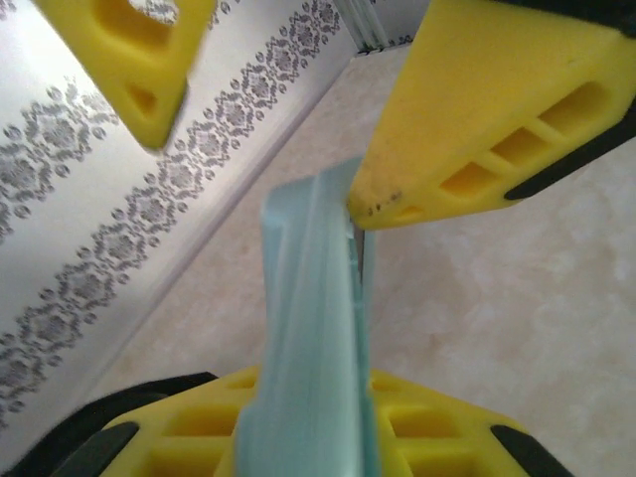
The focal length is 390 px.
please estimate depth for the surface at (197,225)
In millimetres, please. 544 mm from the camera.
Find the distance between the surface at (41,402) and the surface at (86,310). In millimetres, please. It's about 117 mm.
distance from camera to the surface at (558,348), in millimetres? Roughly 219 mm.
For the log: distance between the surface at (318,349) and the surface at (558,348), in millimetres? Around 210 mm.
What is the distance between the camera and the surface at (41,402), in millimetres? About 456 mm.
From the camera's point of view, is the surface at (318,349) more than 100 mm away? nope
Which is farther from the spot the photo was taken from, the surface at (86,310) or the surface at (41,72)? Probably the surface at (86,310).
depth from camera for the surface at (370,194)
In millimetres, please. 96 mm.
